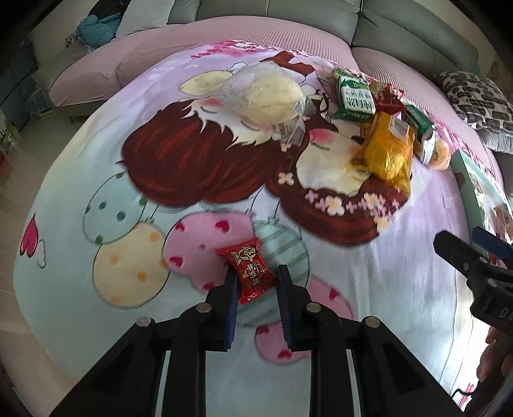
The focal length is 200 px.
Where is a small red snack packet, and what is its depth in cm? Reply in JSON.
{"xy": [248, 269], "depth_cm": 11.3}
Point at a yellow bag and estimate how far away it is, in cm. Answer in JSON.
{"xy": [388, 151], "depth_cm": 13.0}
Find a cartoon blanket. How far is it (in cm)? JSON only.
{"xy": [192, 160], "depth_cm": 14.6}
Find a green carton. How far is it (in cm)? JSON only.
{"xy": [354, 96], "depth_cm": 17.4}
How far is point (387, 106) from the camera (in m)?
0.18
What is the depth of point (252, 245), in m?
0.12
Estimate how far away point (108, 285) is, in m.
0.10
